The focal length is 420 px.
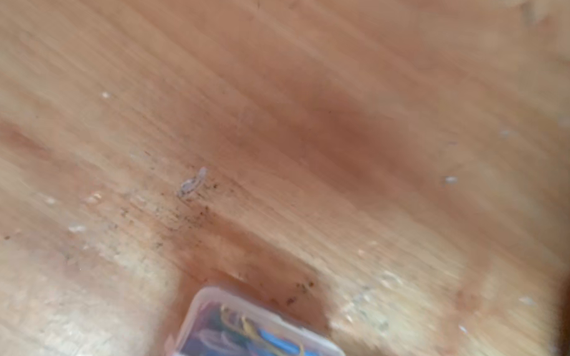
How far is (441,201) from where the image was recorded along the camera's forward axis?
0.14 m

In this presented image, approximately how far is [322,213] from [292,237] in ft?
0.04

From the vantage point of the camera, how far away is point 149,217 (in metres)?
0.13

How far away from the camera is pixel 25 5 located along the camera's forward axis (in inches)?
4.96

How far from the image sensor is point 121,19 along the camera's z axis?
0.13m

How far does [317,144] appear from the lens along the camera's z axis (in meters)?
0.14

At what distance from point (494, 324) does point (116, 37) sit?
0.16 meters

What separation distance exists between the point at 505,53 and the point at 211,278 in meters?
0.12

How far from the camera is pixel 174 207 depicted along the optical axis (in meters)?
0.13

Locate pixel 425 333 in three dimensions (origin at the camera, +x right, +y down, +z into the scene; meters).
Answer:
(0.051, 0.052, 0.147)

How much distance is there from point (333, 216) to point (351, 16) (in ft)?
0.20

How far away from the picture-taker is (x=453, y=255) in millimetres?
147

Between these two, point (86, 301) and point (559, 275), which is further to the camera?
point (559, 275)

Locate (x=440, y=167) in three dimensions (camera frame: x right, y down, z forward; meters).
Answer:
(0.053, -0.003, 0.144)

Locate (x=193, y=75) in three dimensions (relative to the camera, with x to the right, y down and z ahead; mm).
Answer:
(-28, -29, 133)

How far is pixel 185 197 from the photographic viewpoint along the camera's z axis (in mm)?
134

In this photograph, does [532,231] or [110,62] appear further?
[532,231]

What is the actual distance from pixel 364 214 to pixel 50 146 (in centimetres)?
10.1

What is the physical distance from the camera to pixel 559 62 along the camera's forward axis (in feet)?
0.49
